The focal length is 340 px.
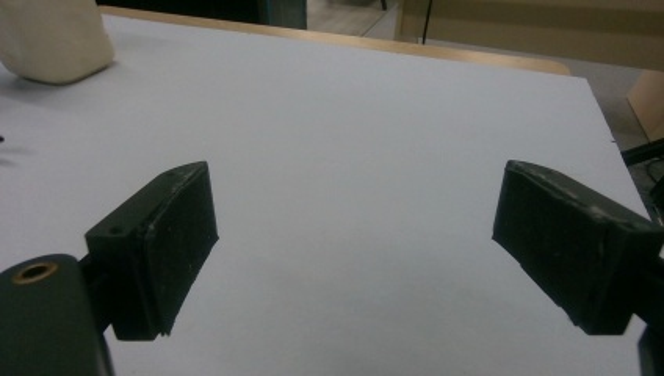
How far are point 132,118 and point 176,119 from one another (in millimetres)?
39

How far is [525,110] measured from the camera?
0.977 ft

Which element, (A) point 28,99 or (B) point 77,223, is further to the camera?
(A) point 28,99

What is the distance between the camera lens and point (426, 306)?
160 millimetres

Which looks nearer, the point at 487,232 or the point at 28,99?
the point at 487,232

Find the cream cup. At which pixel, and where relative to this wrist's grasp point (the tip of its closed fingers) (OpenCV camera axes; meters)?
(52, 39), offset (-0.265, -0.142, 0.198)

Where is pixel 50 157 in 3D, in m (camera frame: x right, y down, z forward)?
(-0.208, -0.022, 0.250)

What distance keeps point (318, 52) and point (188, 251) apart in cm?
36.9

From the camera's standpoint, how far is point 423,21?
1456 millimetres

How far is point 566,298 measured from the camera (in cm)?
7.7

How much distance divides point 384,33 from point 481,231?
8.776 feet

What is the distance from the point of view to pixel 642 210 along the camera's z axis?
0.206 metres

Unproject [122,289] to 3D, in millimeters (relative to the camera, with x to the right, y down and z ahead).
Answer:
(-41, 20, 67)

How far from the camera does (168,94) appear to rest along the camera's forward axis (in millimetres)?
325

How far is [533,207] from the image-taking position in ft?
0.283

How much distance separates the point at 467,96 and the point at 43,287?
33.1 cm

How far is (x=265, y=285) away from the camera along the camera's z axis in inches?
6.70

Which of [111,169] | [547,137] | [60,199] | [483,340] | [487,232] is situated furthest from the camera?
[547,137]
